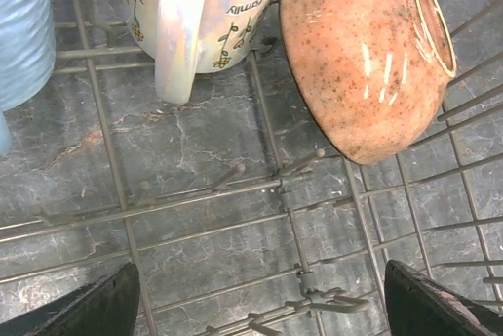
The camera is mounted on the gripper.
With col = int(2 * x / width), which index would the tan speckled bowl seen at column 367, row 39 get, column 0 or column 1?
column 1
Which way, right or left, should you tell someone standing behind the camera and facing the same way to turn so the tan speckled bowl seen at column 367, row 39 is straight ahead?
right
